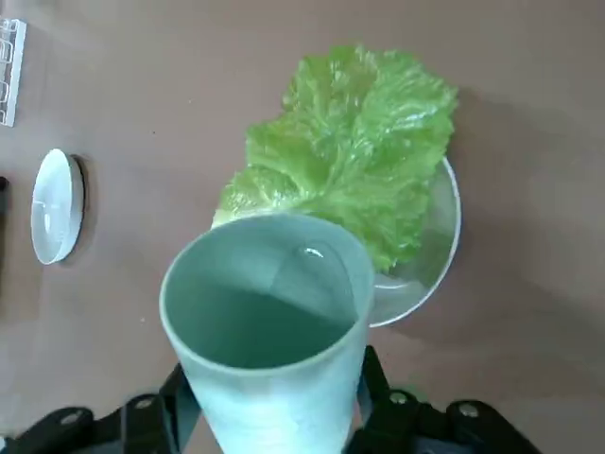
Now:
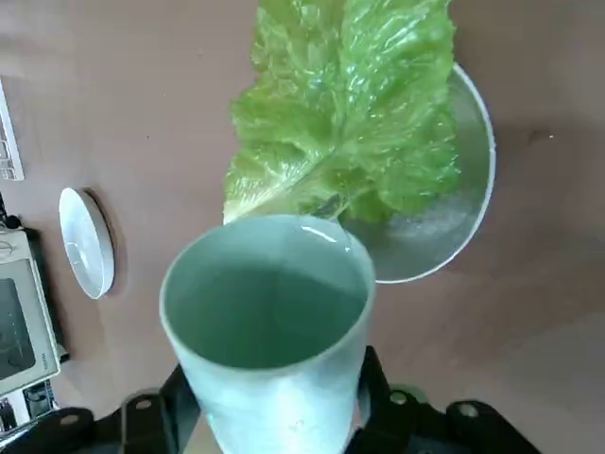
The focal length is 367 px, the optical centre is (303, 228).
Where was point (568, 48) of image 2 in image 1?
[533, 173]
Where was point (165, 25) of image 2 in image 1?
[208, 37]
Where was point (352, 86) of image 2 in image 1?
[357, 146]
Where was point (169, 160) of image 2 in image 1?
[169, 155]
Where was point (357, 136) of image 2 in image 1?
[347, 189]
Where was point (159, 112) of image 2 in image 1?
[175, 109]
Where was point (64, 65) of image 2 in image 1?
[97, 38]
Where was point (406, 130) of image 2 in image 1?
[387, 196]
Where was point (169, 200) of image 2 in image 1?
[156, 192]
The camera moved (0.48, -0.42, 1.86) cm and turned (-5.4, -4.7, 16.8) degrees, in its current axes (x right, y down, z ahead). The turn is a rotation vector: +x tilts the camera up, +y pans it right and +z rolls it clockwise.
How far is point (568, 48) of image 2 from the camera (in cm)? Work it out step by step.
Same point in image 1: (533, 173)
Lens distortion: small
With the camera's turn undone = (533, 173) rotated by (5.4, 4.7, -16.8) degrees = (550, 58)
Disparity in x = 550 − 568 = -18 px
Pixels from centre = 550 − 303 = 247 px
Depth = (focal length × move right − pixels from centre × move ahead) ÷ disparity = (367 × 0.48 − 247 × 1.86) ÷ (-18) = (176.16 − 459.42) ÷ (-18) = -283.26 ÷ (-18) = 15.7 cm
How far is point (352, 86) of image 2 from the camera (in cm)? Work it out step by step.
Same point in image 1: (357, 146)
Lens distortion: small
With the camera's turn undone = (357, 146) rotated by (5.4, 4.7, -16.8) degrees = (357, 91)
Disparity in x = 357 − 352 = 5 px, too small to triangulate
Depth by eye ≈ 16.6 cm
